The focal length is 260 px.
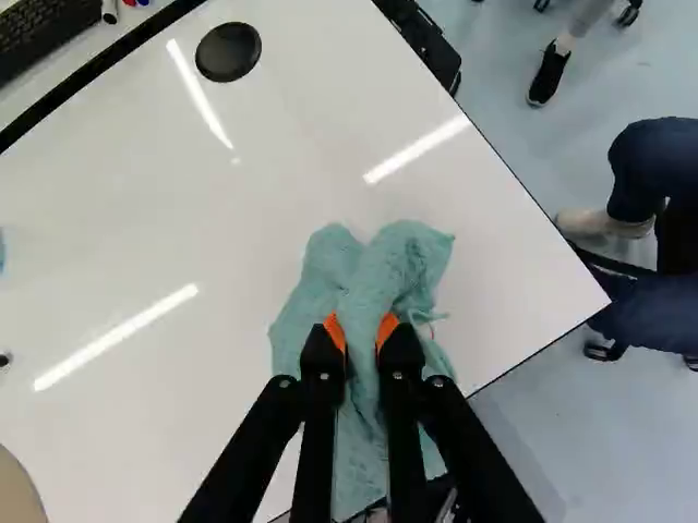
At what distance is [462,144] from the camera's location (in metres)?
0.298

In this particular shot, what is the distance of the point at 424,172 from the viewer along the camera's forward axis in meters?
0.297

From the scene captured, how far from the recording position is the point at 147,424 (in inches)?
11.18

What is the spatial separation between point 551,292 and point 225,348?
0.355 m

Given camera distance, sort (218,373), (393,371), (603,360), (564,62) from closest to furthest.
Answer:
(393,371), (218,373), (603,360), (564,62)

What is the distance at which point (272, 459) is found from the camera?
108mm

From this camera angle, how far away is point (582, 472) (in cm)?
92.5

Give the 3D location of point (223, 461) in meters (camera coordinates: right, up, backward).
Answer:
(-0.048, -0.067, -0.091)

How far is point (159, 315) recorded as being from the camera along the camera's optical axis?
11.77 inches

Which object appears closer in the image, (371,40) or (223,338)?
(223,338)

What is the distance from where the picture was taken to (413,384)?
0.124 metres

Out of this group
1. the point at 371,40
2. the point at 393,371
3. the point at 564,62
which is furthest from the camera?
the point at 564,62

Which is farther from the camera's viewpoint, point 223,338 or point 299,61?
point 299,61

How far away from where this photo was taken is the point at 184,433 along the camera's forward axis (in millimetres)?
280

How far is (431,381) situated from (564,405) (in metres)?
1.193

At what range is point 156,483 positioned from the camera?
0.902 ft

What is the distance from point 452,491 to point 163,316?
2.163 feet

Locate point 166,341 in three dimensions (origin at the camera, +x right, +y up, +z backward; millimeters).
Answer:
(-217, -81, -294)

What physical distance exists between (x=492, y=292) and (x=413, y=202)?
12.9cm

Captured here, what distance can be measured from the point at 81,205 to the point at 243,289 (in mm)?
248

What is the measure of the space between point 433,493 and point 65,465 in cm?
64.3

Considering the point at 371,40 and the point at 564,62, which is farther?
the point at 564,62

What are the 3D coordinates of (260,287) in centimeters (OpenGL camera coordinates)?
(-11.0, -1.9, -29.5)
